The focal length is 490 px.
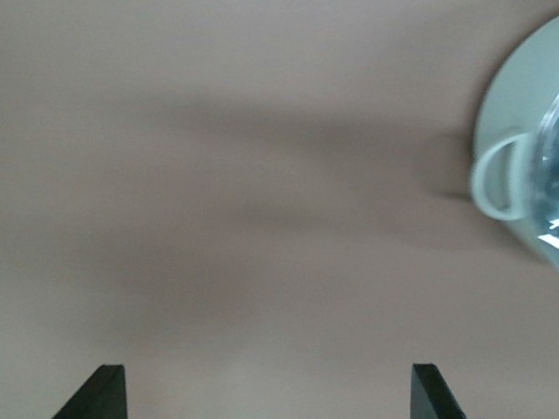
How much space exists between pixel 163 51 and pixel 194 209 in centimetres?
16.1

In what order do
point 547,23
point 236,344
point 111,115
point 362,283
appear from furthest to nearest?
1. point 236,344
2. point 362,283
3. point 111,115
4. point 547,23

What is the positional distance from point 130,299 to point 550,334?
491 mm

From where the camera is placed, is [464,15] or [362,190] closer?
[464,15]

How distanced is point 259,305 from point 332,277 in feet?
0.293

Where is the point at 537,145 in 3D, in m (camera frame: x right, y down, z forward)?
(0.195, -0.048, 0.356)

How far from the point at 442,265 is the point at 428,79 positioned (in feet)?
0.674

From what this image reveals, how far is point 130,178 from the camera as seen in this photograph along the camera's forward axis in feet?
1.655

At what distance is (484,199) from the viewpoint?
1.272 ft

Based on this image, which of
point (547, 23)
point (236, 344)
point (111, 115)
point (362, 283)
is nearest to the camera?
point (547, 23)

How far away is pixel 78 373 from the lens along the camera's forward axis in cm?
59.8

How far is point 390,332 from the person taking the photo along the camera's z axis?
0.566 metres

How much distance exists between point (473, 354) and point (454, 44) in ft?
1.183

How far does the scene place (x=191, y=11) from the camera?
1.453 feet

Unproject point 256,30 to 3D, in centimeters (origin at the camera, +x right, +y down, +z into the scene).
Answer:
(-2.1, -16.7, 44.7)

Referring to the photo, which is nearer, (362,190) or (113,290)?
(362,190)

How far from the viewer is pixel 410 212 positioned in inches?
20.06

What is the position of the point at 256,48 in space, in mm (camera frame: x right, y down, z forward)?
(-21, -153, 453)

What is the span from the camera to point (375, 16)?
439 mm

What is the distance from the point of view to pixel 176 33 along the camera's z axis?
45.0cm

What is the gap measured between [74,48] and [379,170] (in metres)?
0.319

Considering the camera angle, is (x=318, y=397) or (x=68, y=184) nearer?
(x=68, y=184)

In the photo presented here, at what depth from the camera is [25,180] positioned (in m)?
0.509
